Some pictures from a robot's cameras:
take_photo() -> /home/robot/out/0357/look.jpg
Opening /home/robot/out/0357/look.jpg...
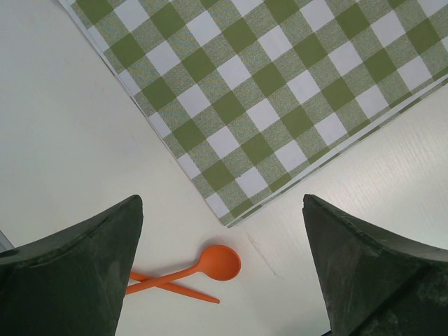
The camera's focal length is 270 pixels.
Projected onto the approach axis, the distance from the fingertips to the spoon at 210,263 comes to 0.026m.
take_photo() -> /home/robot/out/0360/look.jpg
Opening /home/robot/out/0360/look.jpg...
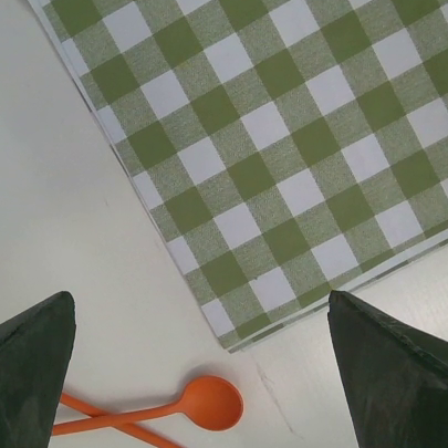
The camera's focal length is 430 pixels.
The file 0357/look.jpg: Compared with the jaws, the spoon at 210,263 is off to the left.
